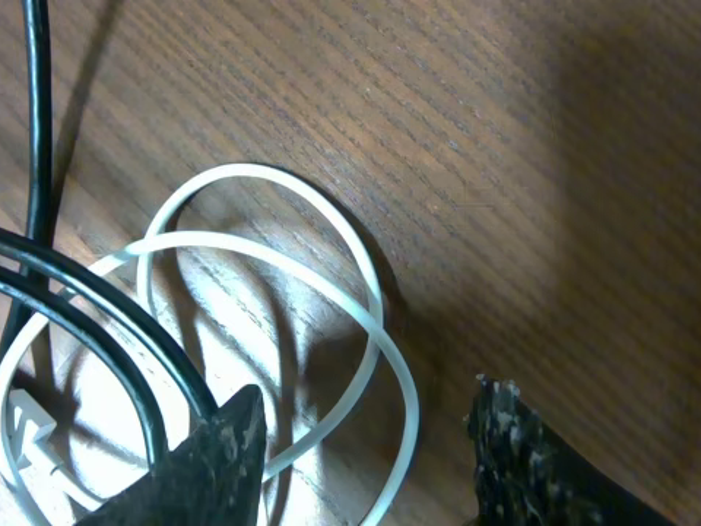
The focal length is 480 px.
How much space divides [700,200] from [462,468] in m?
0.085

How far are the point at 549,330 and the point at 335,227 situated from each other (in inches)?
2.26

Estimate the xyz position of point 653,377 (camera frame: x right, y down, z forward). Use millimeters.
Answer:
(72, 27, 110)

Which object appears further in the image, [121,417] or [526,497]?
[121,417]

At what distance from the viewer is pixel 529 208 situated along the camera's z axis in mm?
113

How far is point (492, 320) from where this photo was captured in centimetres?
11.4

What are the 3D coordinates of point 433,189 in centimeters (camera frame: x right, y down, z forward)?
(2.0, -1.8, 11.5)

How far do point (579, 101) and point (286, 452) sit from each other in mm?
110

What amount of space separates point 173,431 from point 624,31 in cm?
14.8

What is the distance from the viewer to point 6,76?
125 millimetres

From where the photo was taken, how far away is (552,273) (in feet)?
0.369

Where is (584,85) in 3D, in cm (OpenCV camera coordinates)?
(5.7, -4.3, 11.2)

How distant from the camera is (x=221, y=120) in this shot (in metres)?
0.120

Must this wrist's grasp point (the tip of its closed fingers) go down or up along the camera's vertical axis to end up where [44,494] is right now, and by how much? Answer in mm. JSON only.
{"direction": "down", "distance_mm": 25}

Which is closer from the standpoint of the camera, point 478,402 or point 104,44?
point 478,402

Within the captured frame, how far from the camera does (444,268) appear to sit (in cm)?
11.5

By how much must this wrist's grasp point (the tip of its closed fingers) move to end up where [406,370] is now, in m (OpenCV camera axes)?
(0.012, -0.009, 0.017)

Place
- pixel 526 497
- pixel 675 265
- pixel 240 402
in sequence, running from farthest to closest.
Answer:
pixel 675 265 > pixel 240 402 > pixel 526 497

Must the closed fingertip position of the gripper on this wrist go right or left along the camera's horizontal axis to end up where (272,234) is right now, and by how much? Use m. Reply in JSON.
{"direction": "left", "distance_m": 0.021}

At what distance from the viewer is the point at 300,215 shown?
118 mm

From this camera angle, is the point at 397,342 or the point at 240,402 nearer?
the point at 240,402

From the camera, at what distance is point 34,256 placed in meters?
0.092

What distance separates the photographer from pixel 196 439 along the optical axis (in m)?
0.074

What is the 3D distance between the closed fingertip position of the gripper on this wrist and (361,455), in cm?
2.4

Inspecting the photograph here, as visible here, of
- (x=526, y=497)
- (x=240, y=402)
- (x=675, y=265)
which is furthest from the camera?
(x=675, y=265)

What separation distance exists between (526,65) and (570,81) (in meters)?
0.011

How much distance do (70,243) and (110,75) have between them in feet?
0.146
